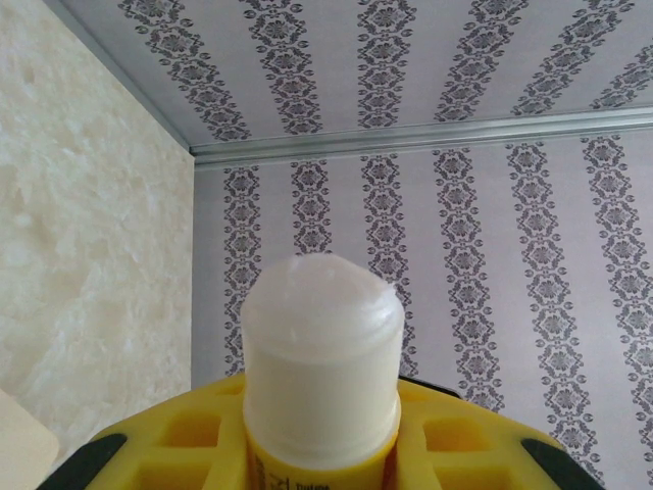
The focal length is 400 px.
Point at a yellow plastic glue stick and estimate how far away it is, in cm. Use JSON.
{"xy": [322, 321], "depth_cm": 5.0}
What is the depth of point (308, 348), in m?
0.049
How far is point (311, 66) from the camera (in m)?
0.570
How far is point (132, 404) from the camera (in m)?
0.477
